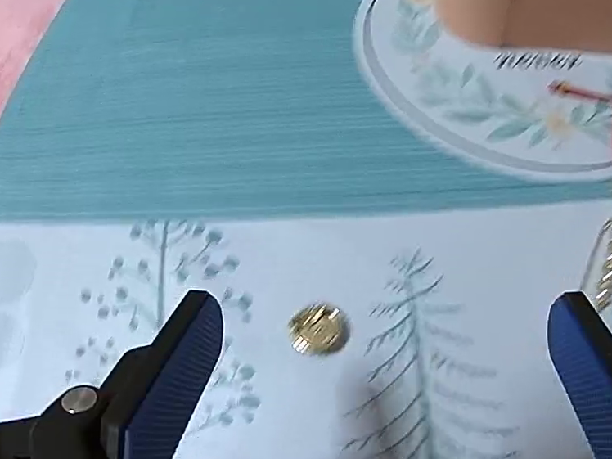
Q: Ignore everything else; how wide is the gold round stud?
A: 0.9 inches.
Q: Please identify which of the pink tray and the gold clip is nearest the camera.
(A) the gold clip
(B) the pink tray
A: A
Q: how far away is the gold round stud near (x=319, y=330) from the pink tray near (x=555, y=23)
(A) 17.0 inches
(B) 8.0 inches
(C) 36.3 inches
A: B
